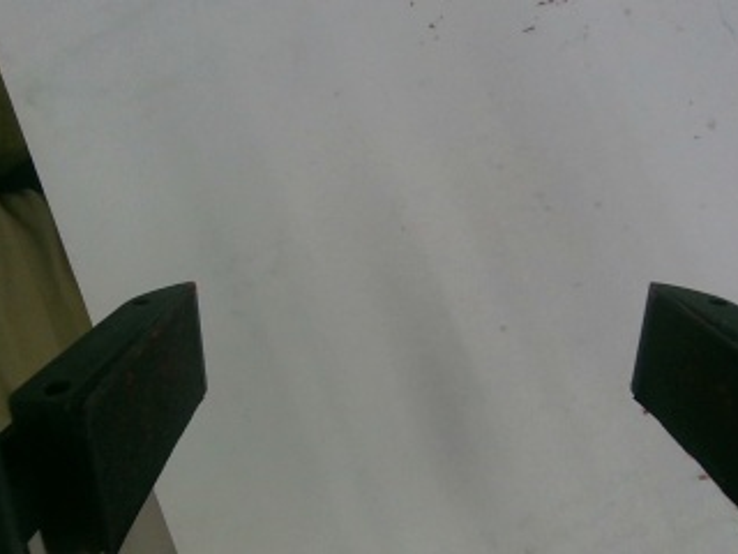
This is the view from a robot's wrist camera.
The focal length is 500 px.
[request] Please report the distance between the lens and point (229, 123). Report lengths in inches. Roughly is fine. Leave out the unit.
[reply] 9
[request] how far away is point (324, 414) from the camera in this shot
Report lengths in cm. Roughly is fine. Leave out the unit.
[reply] 21
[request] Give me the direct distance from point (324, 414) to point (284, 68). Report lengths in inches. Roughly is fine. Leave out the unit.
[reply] 6
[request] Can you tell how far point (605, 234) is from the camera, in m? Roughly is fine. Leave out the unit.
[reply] 0.21
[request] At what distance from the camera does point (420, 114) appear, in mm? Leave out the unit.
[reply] 214
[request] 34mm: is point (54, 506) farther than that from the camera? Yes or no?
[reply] Yes.
